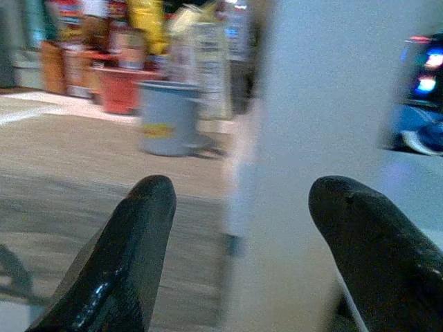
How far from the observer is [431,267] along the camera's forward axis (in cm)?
5.6

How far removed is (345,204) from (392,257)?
20 millimetres

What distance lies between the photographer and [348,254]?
0.262 ft

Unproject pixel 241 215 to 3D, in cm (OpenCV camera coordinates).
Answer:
(1.8, 4.8, 25.0)

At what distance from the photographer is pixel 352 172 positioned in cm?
22.3

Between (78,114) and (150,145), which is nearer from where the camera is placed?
(150,145)

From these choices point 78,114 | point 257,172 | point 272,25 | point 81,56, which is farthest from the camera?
point 81,56

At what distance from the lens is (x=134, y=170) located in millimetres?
286

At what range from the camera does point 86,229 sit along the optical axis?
0.890ft

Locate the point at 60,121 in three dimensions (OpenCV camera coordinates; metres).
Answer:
(-0.259, -0.065, 0.447)

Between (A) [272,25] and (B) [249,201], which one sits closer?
(A) [272,25]

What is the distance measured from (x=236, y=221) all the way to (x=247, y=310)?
0.11 meters

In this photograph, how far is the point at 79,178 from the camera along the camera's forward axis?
0.839ft

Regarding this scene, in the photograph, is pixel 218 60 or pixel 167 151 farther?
pixel 218 60

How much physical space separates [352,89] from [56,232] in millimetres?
298

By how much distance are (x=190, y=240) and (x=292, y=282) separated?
106mm

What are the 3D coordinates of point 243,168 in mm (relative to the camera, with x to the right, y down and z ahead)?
(19, 5, 240)

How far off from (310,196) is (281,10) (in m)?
0.15

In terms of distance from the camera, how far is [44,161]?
281 millimetres

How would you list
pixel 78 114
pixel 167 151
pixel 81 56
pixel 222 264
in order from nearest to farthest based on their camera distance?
1. pixel 222 264
2. pixel 167 151
3. pixel 78 114
4. pixel 81 56

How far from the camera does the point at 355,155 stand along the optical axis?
21.9cm

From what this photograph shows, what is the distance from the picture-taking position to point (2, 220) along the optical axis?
0.28 m

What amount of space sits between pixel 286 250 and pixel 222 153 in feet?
0.49
